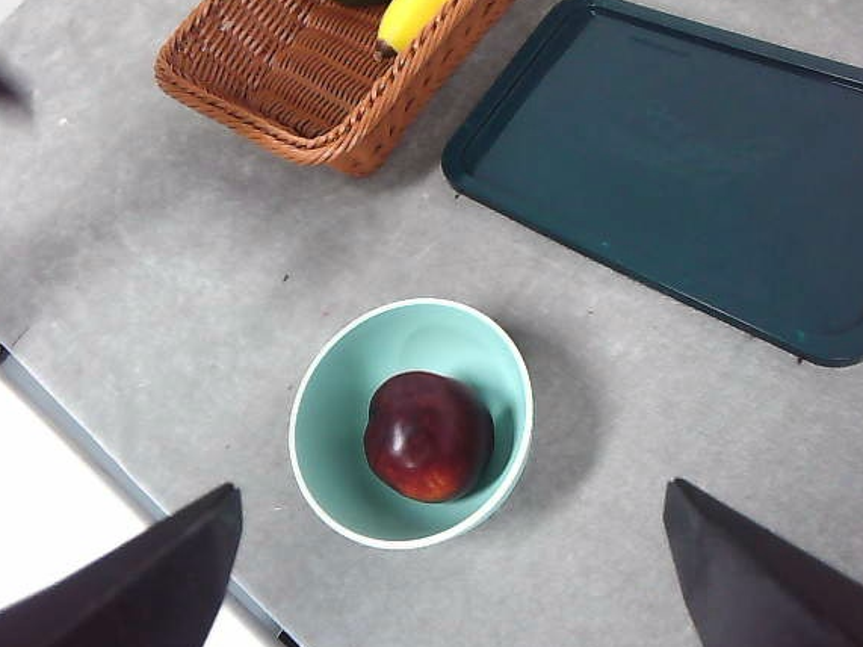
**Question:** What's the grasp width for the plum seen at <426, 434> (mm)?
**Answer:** ~61 millimeters

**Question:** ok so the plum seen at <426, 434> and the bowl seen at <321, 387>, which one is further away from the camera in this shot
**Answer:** the bowl

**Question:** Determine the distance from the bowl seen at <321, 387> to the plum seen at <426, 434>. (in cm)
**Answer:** ~7.8 centimeters

